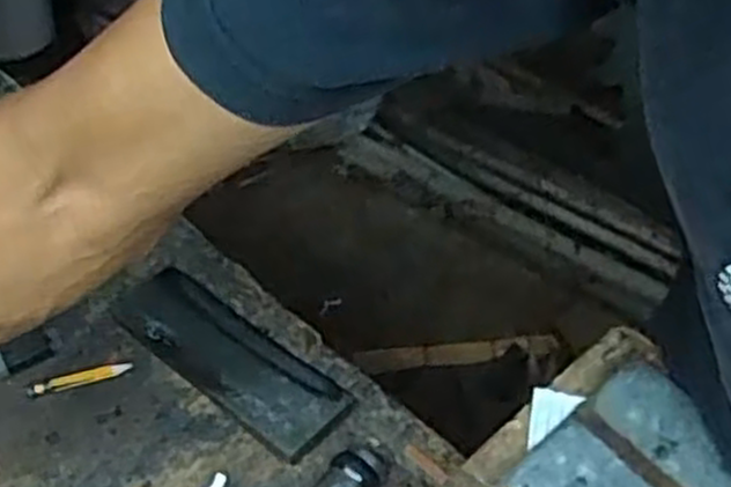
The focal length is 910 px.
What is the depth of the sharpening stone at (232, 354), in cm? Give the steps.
Edge pixels: (138, 284), (325, 436)
Physical span ≈ 14.3 cm
Span in pixels = sqrt((325 - 138)^2 + (436 - 284)^2) = 241 px
Distance = focal length * physical span / span in pixels = 910 * 14.3 / 241 = 54.0 cm
